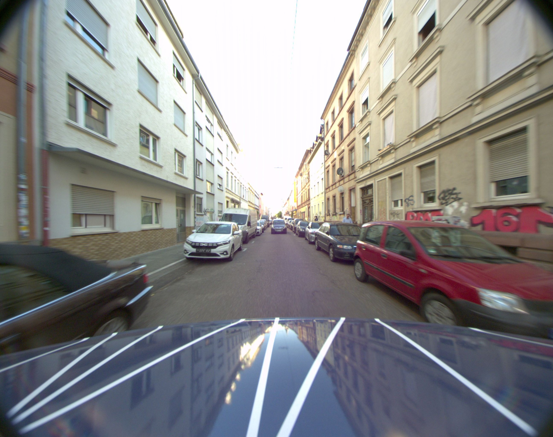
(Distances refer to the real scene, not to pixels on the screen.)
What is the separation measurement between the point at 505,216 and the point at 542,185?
104cm

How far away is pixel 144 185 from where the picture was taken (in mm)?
8346

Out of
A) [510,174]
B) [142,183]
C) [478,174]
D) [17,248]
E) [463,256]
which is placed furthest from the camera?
[142,183]

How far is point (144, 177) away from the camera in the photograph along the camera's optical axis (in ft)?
23.9

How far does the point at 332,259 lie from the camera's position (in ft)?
23.1

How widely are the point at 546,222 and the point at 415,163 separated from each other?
16.1 feet

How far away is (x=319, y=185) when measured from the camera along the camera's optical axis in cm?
2820

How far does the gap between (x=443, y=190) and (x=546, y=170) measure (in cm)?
273

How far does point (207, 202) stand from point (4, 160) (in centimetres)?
1206

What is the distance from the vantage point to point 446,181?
23.2 feet

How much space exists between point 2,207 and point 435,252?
29.3 feet

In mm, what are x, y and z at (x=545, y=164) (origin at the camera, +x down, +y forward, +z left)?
(-1295, 4464, -6165)

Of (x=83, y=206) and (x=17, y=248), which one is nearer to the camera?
(x=17, y=248)

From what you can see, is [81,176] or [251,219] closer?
[81,176]

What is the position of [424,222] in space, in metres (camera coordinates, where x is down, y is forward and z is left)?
(0.09, 8.13, -6.15)

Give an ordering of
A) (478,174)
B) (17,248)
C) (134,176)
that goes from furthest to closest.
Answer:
(134,176)
(478,174)
(17,248)

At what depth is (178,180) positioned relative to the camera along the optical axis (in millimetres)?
11166

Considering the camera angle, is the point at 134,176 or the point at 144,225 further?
the point at 144,225

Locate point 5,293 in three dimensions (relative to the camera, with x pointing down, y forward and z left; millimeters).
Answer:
(545, 1444, 2025)

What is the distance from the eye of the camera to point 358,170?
14694 millimetres

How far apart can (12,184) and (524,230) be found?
11904mm

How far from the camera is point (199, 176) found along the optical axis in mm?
14896

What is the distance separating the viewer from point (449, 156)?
6.91 m
